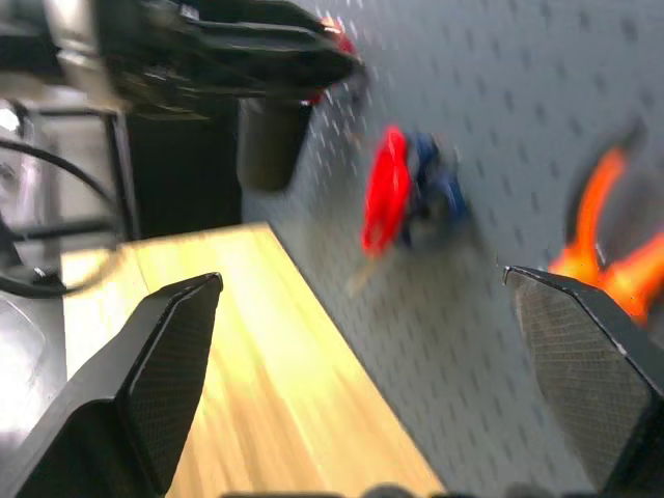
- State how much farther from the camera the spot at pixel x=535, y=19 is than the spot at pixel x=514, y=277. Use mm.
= 87
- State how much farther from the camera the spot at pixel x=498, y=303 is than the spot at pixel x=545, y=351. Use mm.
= 151
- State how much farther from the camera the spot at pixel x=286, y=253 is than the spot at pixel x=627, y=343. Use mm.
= 471
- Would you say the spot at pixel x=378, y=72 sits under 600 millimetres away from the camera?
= yes
